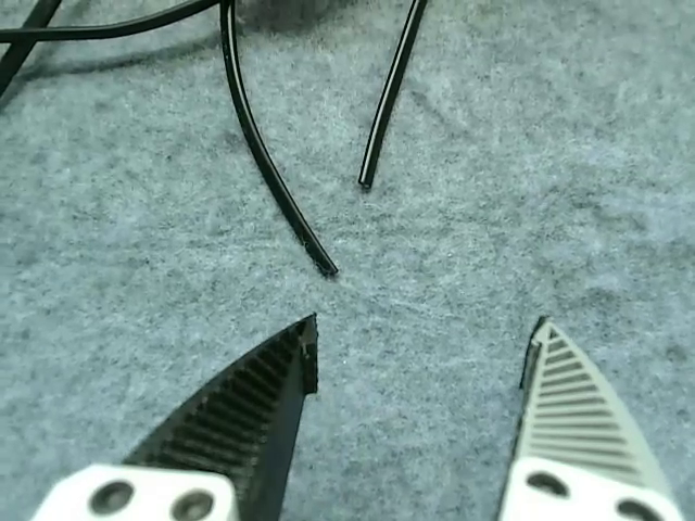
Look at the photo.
Q: Quick one: depth of pixel (484, 202), in millimeters?
A: 160
Q: depth from camera for pixel (234, 214)
(Unit: millimeters)
A: 156
Q: the depth at pixel (333, 364), in millimeters?
A: 151
Q: What's the depth to pixel (27, 395), in millimeters?
A: 146
Q: How far back from the lens is pixel (2, 74), in millimeters?
A: 152
